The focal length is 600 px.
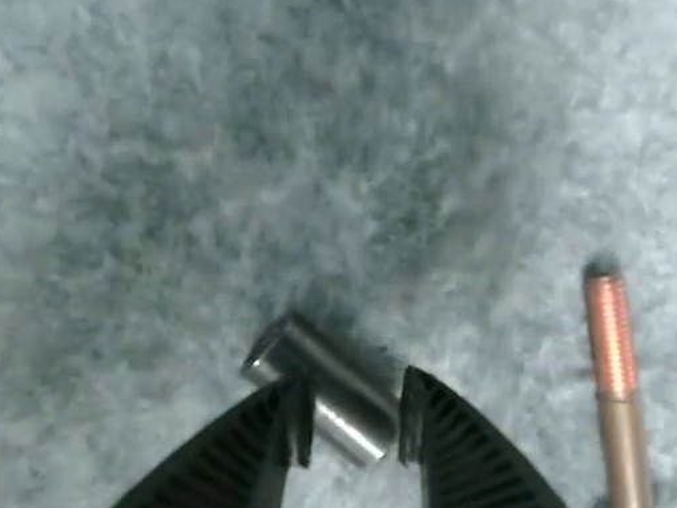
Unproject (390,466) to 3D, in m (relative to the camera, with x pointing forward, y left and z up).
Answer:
(0.136, -0.012, -0.049)

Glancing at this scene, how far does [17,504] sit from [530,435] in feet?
0.372

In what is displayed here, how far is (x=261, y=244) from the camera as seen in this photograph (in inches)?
5.08

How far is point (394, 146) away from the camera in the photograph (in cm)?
13.1

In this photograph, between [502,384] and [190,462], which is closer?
[190,462]

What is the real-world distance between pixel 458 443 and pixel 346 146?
0.215 feet

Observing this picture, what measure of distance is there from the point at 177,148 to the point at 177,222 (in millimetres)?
15

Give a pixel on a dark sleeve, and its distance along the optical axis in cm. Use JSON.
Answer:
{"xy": [319, 381], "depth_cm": 12.2}

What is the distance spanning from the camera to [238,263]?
129 millimetres

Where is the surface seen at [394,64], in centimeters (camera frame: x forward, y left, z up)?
(13.0, -1.2, 4.1)

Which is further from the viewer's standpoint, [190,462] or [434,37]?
[434,37]

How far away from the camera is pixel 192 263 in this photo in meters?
0.128

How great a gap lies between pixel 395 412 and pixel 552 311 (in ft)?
0.146

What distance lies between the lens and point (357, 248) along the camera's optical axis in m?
0.132

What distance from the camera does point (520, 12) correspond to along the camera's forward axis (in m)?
0.133

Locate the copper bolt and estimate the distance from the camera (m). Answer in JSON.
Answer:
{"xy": [620, 411], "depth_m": 0.138}

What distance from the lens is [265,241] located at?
0.129 metres

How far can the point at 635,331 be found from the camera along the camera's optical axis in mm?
142
